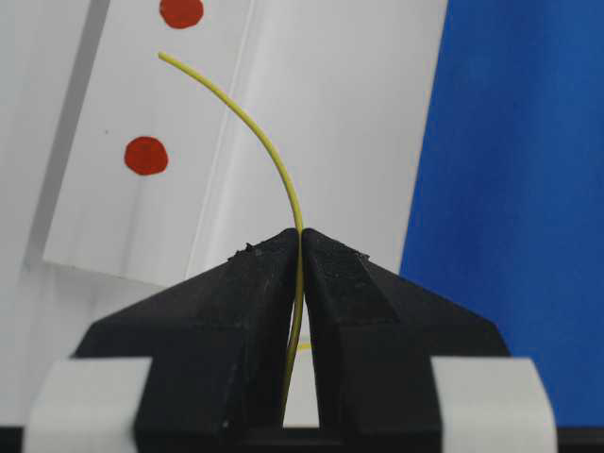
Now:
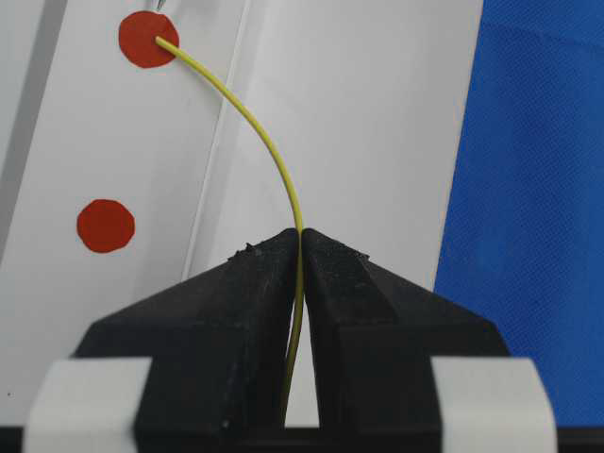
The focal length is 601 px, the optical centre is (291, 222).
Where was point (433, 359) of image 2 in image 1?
on the gripper
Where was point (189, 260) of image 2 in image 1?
[243, 40]
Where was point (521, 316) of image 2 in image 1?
[499, 115]
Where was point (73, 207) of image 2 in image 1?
out of view
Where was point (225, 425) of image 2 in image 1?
on the gripper
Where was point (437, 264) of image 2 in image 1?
[432, 69]
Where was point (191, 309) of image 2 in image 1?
on the gripper
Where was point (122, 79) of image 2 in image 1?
out of view
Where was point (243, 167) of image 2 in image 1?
out of view
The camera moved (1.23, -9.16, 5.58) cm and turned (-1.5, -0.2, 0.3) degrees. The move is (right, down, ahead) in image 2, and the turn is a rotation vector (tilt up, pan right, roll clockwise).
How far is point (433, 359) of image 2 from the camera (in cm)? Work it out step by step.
In image 1: it moves with the camera, so can't triangulate
Depth by eye ≈ 7.0 cm
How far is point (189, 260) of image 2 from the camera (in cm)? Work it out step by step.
In image 1: (243, 40)
Lens distortion: small
Corrected for the turn = (243, 40) rotated by (1.5, 0.2, -0.3) degrees = (244, 23)
Disparity in y = 23 - 260 = -237 px
Pixels from centre = 23 - 222 = -199 px
Depth = (focal length × move down - pixels from centre × move ahead) / disparity = (601 × (-9.16) - (-199) × 5.58) / (-237) = (-5505.16 - (-1110.42)) / (-237) = -4394.74 / (-237) = 18.5 cm
